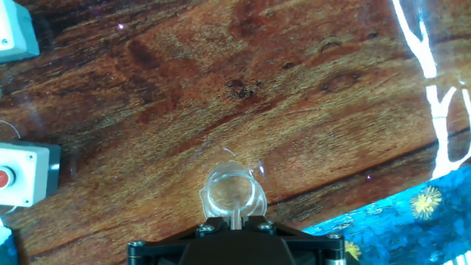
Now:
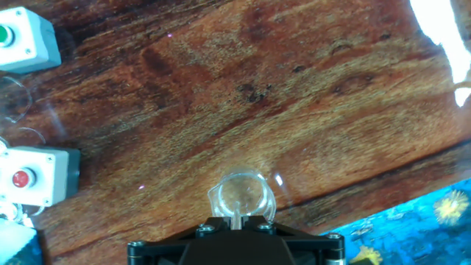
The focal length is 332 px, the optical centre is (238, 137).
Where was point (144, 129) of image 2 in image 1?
[129, 125]
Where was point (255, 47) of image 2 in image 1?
[245, 42]
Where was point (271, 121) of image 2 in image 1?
[260, 118]
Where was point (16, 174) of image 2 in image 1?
out of view
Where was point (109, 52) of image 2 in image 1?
[92, 43]
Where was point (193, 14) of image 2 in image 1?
[182, 5]
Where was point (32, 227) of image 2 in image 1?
[7, 226]
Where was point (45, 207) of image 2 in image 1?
[23, 205]
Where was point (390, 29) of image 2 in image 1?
[377, 27]
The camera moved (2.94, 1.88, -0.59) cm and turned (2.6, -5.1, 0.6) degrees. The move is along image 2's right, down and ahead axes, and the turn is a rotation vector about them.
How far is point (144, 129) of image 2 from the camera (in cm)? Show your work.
Match in image 1: (129, 125)
Lens distortion: small
Corrected for the turn = (129, 125) rotated by (-2.6, 5.1, -0.6) degrees = (161, 141)
Disparity in x = 161 - 144 = 17 px
Pixels from centre = 161 - 238 = -77 px
Depth = (focal length · move right - pixels from centre · move ahead) / disparity = (332 · 2.94 - (-77) · (-0.59)) / 17 = (976.08 - 45.43) / 17 = 930.65 / 17 = 54.7 cm
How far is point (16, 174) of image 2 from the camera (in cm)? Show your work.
Match in image 1: out of view, so can't triangulate
Depth by eye ≈ 44.8 cm
